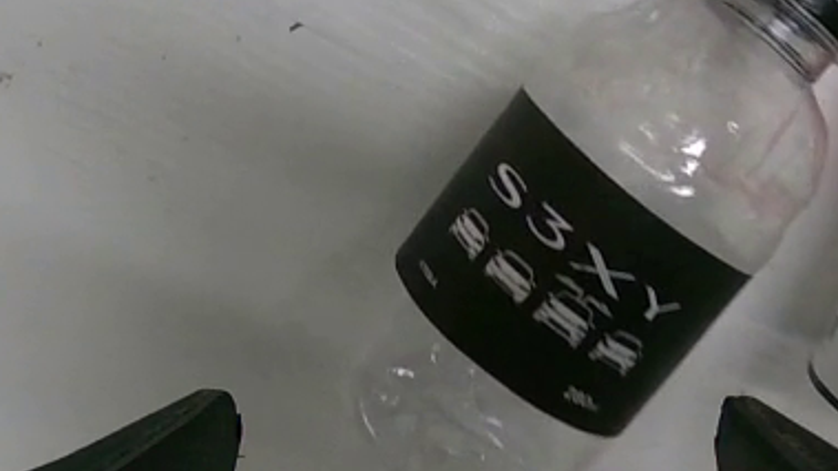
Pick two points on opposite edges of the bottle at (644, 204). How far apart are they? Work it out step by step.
Actual span ≈ 5.5 cm
Edges: (513, 98), (742, 283)
Apparent span = √((742 − 513)² + (283 − 98)²) = 294 px
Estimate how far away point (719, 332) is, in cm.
22.2
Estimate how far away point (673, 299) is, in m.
0.155
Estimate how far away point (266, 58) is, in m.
0.191
